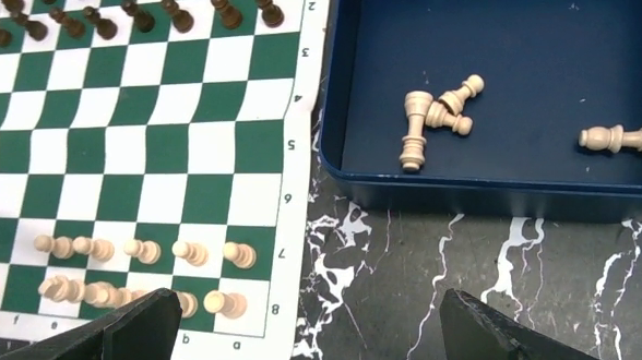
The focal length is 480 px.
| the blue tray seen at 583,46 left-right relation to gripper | right |
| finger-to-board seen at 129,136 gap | 11 in |
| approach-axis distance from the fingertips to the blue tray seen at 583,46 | 8 in |
